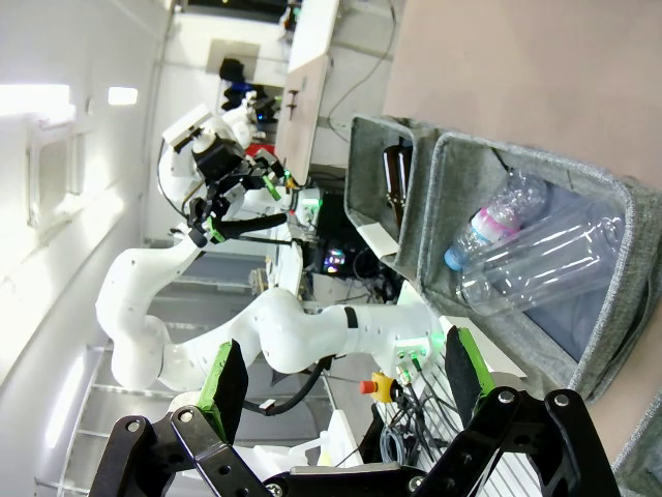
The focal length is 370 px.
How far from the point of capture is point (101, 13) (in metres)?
2.67

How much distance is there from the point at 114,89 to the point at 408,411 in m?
4.29

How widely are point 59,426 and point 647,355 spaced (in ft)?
11.77

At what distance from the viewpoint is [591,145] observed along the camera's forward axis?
331mm

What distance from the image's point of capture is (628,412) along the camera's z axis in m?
0.26

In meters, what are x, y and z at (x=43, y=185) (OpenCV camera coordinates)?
(-2.183, -0.537, 2.240)

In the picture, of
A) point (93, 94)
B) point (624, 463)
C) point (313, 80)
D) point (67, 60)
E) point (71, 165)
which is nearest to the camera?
point (624, 463)

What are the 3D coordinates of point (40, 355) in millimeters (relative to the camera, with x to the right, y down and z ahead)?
(-2286, 778, 2268)

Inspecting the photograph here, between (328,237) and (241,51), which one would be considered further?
(241,51)

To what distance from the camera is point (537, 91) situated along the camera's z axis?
1.331 ft

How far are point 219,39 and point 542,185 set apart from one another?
5.66 metres

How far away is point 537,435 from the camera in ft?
0.28

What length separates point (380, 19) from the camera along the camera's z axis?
1632mm

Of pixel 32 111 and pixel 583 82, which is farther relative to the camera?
pixel 32 111

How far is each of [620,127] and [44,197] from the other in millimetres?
3192

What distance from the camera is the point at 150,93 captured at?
472.5 centimetres

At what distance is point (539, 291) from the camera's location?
0.40m

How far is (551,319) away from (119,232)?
15.736ft

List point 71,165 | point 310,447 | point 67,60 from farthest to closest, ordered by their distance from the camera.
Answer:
point 71,165 > point 67,60 > point 310,447

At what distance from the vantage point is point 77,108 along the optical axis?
2.65m

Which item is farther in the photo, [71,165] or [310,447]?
[71,165]

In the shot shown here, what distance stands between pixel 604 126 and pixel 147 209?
572.4cm

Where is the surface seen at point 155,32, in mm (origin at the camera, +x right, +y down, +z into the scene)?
(-2540, -3235, 4361)
